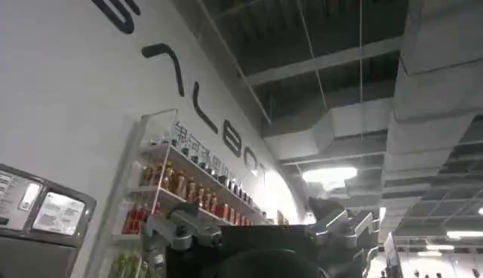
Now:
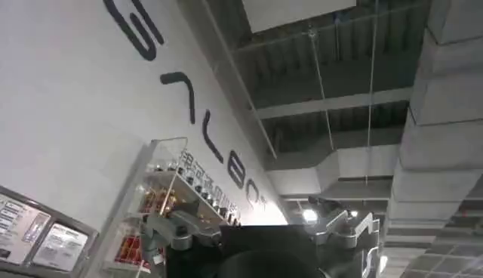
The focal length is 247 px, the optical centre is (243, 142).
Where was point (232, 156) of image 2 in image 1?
[227, 126]
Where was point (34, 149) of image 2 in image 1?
[22, 134]
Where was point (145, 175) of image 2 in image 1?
[140, 151]
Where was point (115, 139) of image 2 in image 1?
[105, 117]
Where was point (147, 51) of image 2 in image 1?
[124, 24]
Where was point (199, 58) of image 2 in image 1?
[181, 27]
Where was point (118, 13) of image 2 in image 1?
out of view
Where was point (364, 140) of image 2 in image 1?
[357, 96]
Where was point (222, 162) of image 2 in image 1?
[216, 132]
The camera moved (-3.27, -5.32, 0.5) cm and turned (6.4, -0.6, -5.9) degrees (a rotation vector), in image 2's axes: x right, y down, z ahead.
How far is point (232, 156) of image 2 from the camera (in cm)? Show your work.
Match in image 1: (227, 126)
Lens distortion: small
Corrected for the turn = (227, 126) rotated by (-6.4, 0.6, 5.9) degrees = (230, 152)
Parallax in y = 152 − 156 = -4 px, too small to triangulate
Depth ≈ 330.2 cm
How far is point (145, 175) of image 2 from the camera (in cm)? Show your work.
Match in image 1: (140, 151)
Lens distortion: small
Corrected for the turn = (140, 151) rotated by (-6.4, 0.6, 5.9) degrees = (140, 168)
Parallax in y = 168 − 175 = -7 px, too small to triangulate
Depth ≈ 177.6 cm
